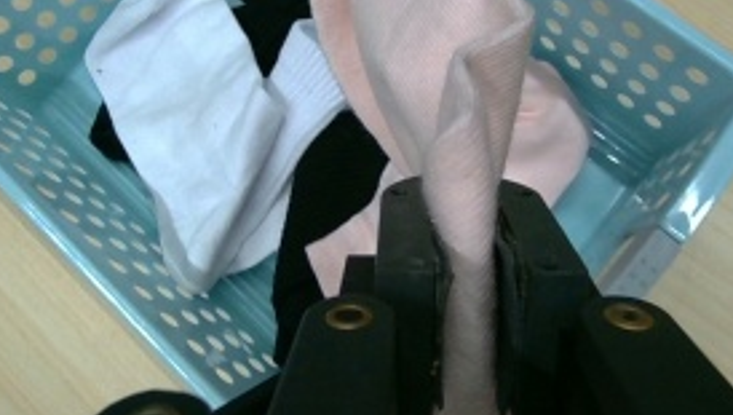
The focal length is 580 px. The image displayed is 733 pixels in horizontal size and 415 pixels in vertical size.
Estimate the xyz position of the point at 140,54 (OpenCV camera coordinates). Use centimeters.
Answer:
(-11.9, -8.1, 31.4)

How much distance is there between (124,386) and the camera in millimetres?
293

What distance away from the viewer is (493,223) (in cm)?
8.7

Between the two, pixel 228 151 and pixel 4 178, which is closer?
pixel 4 178

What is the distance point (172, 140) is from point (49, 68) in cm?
8.8

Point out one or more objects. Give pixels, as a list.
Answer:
- pink sock [429, 41]

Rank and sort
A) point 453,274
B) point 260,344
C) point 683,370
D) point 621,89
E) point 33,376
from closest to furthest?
point 683,370, point 453,274, point 621,89, point 260,344, point 33,376

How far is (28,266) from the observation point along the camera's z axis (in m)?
0.312

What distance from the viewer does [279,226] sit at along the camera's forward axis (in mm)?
275

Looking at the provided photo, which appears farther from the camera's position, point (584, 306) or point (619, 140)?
point (619, 140)

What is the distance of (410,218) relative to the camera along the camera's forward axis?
92mm

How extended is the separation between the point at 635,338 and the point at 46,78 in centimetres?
33.1

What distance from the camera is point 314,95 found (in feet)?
0.870

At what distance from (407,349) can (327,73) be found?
0.666 feet

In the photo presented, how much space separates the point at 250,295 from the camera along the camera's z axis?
0.946 feet

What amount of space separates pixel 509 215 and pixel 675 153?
0.181m

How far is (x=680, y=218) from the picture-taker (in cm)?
18.7

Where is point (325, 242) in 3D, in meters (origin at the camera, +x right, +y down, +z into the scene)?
(-0.017, 0.015, 0.251)
